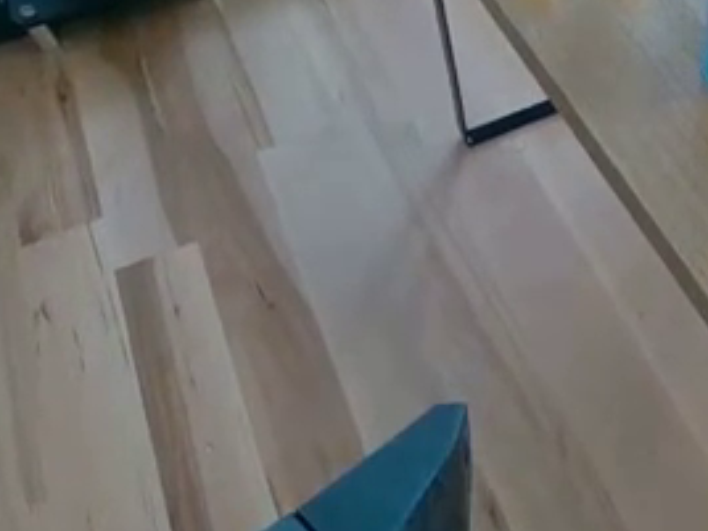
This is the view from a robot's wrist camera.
- Compared with the spot at x=674, y=151, is the spot at x=542, y=400 closer to the camera? Return JSON.
- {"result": false}
- What depth would a depth sensor at the camera report for the spot at x=186, y=22 in cm? A rough figure will do. Return JSON.
- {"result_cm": 59}
- At what distance from the camera does the spot at x=479, y=511 appear in cm? A rough figure will do. Return JSON.
- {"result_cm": 36}
